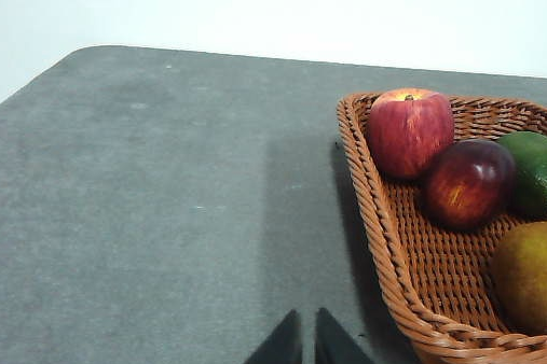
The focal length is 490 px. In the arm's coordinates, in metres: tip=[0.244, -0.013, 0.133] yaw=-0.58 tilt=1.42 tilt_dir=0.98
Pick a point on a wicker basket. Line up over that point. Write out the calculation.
Wicker basket: at (409, 292)
Spot straight below the gripper: below the image
Offset right in the image ≈ 0.046 m
Offset up in the image ≈ 0.076 m
Image right, in the arm's axes = (cos(yaw), sin(yaw)) = (cos(-0.58), sin(-0.58)) = (0.836, -0.548)
Image up, in the arm's axes = (-sin(yaw), cos(yaw)) = (0.548, 0.836)
Move = offset right × image right + offset up × image up = 0.046 × (0.836, -0.548) + 0.076 × (0.548, 0.836) = (0.080, 0.038) m
Target = tip + move = (0.244, -0.013) + (0.080, 0.038) = (0.324, 0.025) m
Length of the move = √(0.080² + 0.038²) = 0.089 m
Lined up before moving (within 0.02 m)? 0.089 ≥ 0.02, so no
